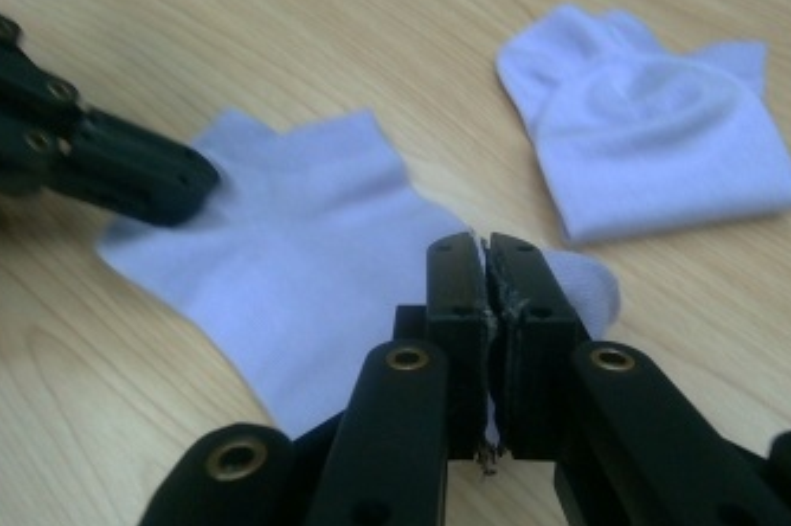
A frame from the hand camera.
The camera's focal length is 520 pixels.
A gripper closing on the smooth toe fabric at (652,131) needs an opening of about 8.2 cm.
